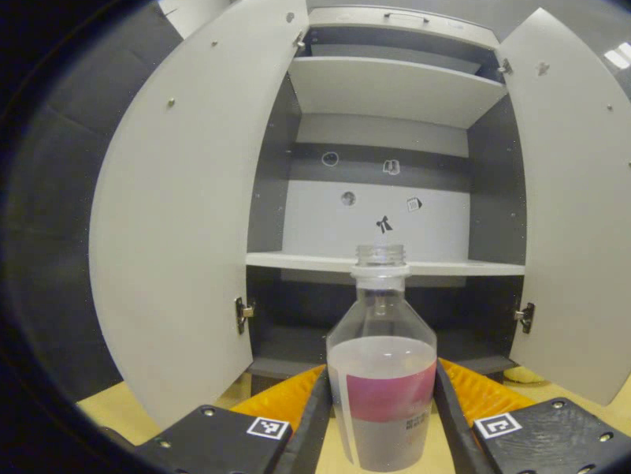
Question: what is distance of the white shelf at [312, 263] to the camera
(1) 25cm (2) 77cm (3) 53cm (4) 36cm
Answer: (4) 36cm

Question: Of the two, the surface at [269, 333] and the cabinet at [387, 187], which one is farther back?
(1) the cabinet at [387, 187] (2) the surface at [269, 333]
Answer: (1) the cabinet at [387, 187]

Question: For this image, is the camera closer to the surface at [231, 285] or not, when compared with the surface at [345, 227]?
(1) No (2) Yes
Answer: (2) Yes

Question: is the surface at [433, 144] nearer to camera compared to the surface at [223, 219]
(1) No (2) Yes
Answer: (1) No

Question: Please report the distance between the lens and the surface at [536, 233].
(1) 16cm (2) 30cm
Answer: (2) 30cm

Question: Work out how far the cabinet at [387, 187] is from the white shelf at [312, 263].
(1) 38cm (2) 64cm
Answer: (1) 38cm

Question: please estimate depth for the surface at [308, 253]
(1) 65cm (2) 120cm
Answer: (1) 65cm

